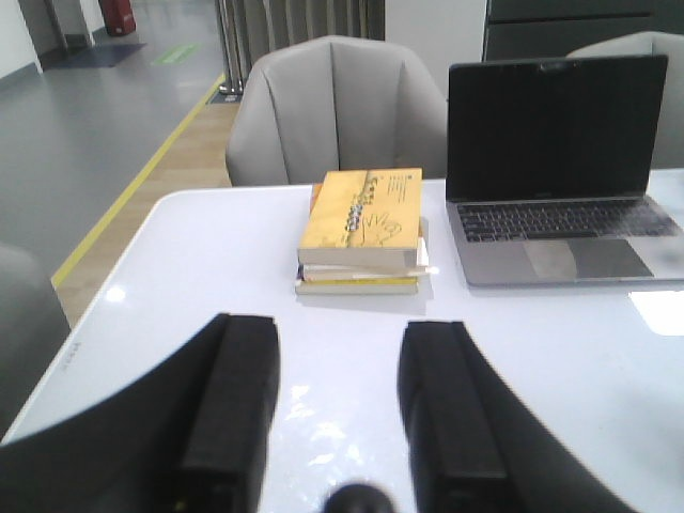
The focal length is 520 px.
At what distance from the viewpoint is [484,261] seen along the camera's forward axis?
681 millimetres

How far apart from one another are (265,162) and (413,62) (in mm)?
376

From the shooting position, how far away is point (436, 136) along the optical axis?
106.0 cm

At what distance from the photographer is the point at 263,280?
68.8 cm

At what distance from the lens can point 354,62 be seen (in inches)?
44.05

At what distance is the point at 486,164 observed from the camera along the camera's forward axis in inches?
31.14

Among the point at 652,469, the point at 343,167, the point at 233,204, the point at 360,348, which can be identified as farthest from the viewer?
the point at 343,167

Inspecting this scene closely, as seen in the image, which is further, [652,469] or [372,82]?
[372,82]

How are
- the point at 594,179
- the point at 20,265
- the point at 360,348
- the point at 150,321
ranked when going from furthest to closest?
the point at 594,179
the point at 20,265
the point at 150,321
the point at 360,348

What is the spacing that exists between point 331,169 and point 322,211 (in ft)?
1.60

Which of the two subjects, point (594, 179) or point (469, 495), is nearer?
point (469, 495)

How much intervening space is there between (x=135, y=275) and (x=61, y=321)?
174 millimetres

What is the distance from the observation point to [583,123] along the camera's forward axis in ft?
2.50

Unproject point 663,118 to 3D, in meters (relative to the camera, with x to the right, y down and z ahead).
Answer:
(0.628, -0.225, 1.036)

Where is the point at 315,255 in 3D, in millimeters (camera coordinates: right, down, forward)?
(-33, 28, 638)

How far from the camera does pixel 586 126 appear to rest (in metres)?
0.76

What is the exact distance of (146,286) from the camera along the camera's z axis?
2.263 ft

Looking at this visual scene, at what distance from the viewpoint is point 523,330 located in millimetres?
583

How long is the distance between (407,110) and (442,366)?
104.7cm

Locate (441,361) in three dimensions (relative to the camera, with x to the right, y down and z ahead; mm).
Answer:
(18, 24, 96)

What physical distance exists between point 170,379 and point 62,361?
0.58 meters

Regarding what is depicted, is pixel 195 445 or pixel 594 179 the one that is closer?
pixel 195 445

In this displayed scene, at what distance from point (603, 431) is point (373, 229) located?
1.056 ft
